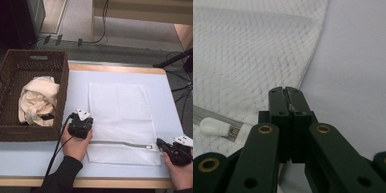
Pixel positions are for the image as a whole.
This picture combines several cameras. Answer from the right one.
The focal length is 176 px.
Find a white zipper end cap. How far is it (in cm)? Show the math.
Location: (212, 125)
Edges: (199, 123), (228, 132)
Size in the image = sqrt((228 - 199)**2 + (132 - 123)**2) = 30 px
Actual size ~ 2.0 cm
Distance = focal length * actual size / size in the image = 176 * 2.0 / 30 = 11.7 cm
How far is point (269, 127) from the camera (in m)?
0.074
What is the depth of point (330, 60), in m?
0.144
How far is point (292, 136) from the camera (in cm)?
8.0
